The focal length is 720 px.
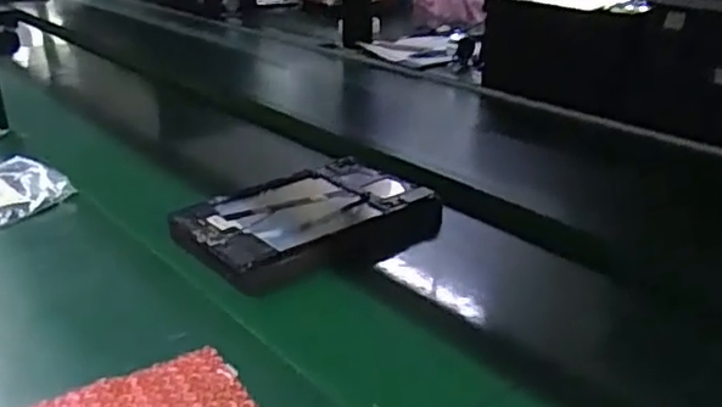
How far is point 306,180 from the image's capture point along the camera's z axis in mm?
782

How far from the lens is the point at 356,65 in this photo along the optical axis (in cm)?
133.5

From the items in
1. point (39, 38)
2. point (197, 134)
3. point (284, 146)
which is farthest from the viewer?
point (39, 38)

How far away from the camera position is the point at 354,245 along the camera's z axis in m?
0.668

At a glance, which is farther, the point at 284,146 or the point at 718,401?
the point at 284,146

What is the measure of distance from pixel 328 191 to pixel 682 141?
47.1 cm

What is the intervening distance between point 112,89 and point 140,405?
113.3cm

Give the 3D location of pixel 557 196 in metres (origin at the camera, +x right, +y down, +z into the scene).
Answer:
(0.228, -0.007, 0.863)

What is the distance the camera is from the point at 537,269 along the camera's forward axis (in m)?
0.693

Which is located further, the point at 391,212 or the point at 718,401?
the point at 391,212

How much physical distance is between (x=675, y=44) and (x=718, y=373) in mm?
495

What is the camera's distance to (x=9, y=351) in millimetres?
616

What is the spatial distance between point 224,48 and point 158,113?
195 millimetres

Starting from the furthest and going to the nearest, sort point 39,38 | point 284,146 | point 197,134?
point 39,38
point 197,134
point 284,146

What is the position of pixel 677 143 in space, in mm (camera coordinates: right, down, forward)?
(393, -74, 936)

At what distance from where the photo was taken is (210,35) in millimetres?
1590

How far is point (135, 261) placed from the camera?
0.688 metres

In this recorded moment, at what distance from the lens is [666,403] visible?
0.570 m

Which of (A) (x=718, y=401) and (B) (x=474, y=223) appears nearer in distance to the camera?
(A) (x=718, y=401)

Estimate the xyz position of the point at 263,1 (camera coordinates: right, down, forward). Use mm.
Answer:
(-257, -530, 1905)

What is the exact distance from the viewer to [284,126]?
1011mm

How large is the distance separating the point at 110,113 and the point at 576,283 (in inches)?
44.46

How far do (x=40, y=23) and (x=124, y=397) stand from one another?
139.9 centimetres
